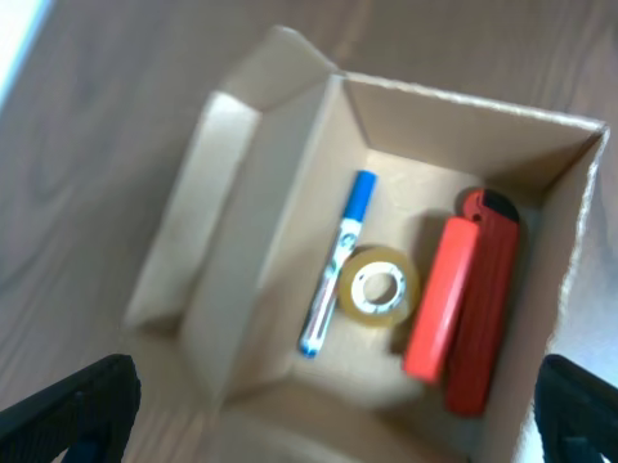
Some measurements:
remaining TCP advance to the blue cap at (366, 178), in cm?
22.4
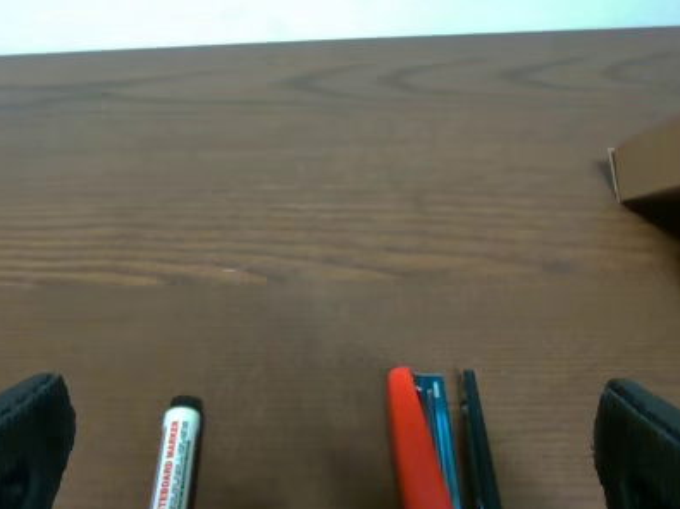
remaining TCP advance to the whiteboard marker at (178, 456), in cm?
9.4
